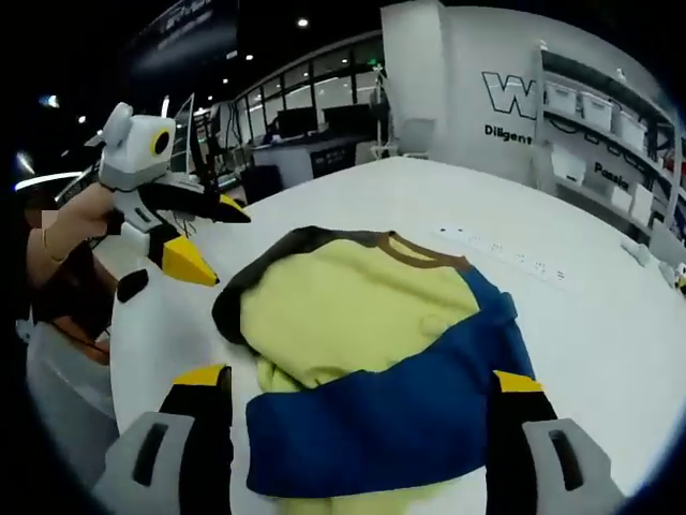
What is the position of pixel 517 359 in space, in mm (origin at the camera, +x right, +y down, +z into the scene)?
(137, 77, 144)

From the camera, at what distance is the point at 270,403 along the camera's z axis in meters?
0.149

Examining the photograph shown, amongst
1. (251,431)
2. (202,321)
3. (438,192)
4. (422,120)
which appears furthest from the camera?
(422,120)

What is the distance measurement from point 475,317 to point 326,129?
146.16 inches

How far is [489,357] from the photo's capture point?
16.5 cm

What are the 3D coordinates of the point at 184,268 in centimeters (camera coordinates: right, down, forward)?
(-11.0, 0.0, 11.6)

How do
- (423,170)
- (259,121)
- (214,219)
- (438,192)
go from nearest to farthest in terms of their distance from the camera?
(214,219), (438,192), (423,170), (259,121)

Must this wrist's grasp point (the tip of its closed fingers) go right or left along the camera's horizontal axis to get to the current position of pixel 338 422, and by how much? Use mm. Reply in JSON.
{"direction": "left", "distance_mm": 24}

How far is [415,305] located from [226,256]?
1.079 ft

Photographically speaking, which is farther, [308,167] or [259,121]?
[259,121]

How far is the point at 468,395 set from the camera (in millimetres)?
147

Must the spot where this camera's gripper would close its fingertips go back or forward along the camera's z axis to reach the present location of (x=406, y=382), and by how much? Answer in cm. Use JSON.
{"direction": "forward", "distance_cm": 3.0}

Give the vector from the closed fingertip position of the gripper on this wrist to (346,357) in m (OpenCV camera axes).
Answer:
(-0.018, 0.019, 0.051)

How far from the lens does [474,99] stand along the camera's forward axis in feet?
5.293

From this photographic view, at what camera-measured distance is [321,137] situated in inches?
87.18

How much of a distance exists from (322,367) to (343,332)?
64 mm

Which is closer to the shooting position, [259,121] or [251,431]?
[251,431]

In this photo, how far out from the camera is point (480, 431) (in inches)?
4.55

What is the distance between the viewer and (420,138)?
71.61 inches

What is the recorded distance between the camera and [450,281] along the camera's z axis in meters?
0.262

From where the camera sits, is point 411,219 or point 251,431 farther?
point 411,219

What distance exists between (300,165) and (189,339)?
82.16 inches

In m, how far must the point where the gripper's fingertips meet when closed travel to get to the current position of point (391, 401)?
0.045

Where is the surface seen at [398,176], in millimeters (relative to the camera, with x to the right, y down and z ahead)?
(138, -296, 677)

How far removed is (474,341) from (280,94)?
5.409 metres

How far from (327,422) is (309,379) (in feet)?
0.123

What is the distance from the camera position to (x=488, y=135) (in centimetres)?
176.2
